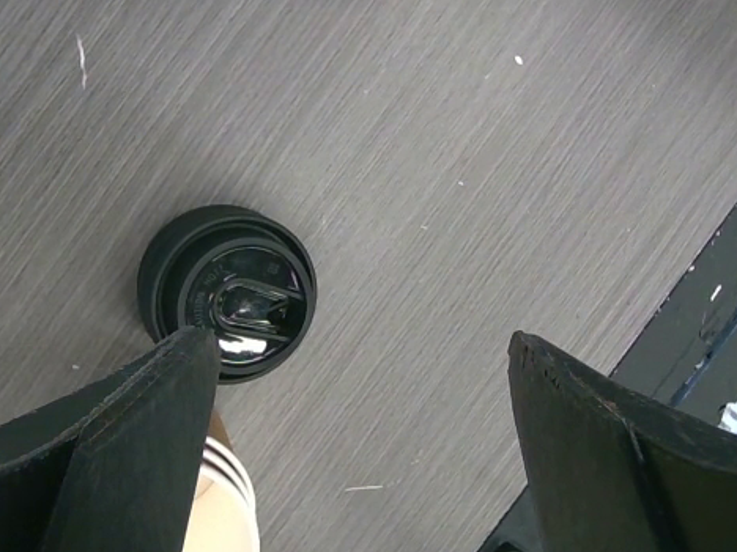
Input: Is the separation between pixel (57, 436) and the camera under 20 cm?
Output: yes
Input: Does pixel (96, 540) or pixel (574, 235) sit farther from the camera?
Output: pixel (574, 235)
Input: Give me the range from the camera to pixel (37, 548).
Output: approximately 7.0 cm
Input: What is the Euclidean distance between pixel (96, 540) and pixel (574, 235)?
Output: approximately 36.2 cm
Input: Quick check: how far is pixel (37, 548) from pixel (109, 353)?
Output: approximately 28.8 cm
Input: Which is further off, pixel (707, 258) or pixel (109, 353)?
Output: pixel (707, 258)
Input: Depth of pixel (70, 291) from the viewer?
Output: approximately 32.7 cm
